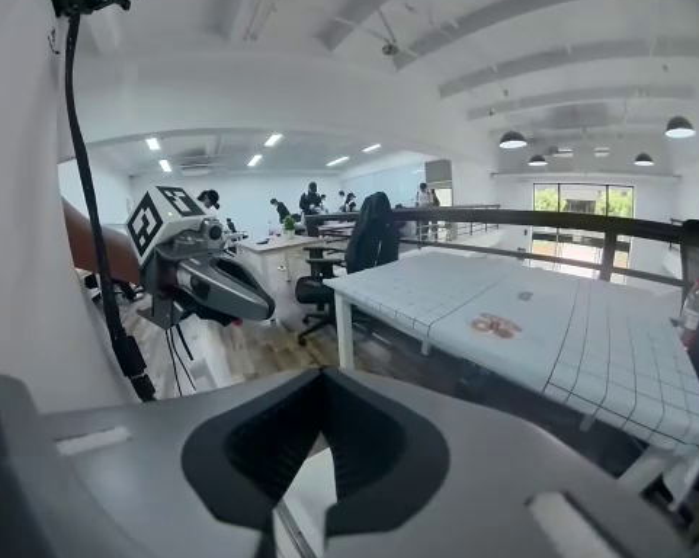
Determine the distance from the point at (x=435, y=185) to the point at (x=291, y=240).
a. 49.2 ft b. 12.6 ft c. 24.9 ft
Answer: b. 12.6 ft
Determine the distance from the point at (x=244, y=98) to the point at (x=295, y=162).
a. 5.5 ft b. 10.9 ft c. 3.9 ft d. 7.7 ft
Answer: d. 7.7 ft
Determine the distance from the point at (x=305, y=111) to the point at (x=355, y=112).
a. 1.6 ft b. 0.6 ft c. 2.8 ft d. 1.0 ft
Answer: c. 2.8 ft
